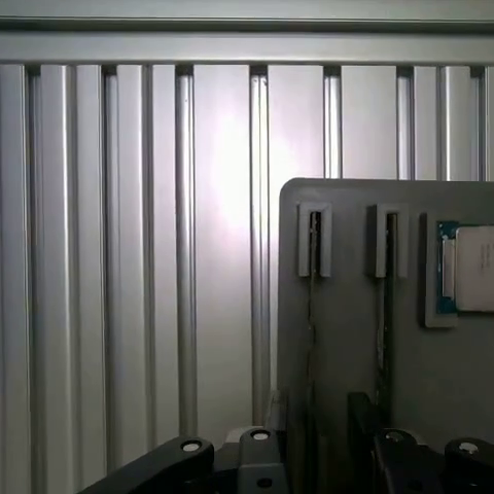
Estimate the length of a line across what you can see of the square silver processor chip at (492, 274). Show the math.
Physical size: about 4.2 cm
Edges: (492, 225), (492, 311)
Size in pixels = 311 - 225 = 86 px
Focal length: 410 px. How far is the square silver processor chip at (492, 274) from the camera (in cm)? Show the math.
Depth = focal length * physical size / size in pixels = 410 * 4.2 / 86 = 20.0 cm
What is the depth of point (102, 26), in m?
0.218
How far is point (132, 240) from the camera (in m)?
0.217
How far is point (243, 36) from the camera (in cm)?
21.9
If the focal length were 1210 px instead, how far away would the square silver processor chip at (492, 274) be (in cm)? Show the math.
Depth = focal length * physical size / size in pixels = 1210 * 4.2 / 86 = 59.1 cm
